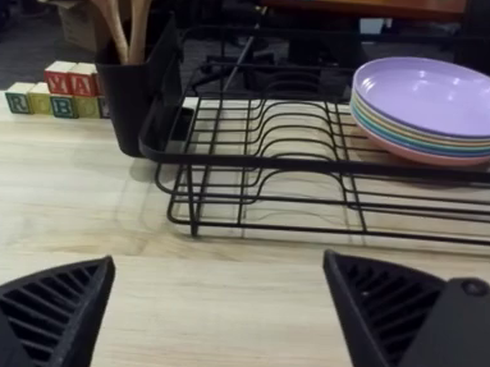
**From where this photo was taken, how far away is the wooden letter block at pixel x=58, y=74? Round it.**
0.57 m

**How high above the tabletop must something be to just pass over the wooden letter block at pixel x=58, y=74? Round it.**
0.06 m

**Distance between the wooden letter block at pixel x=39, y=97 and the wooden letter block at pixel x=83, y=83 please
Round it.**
0.07 m

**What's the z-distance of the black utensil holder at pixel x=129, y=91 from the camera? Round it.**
0.42 m

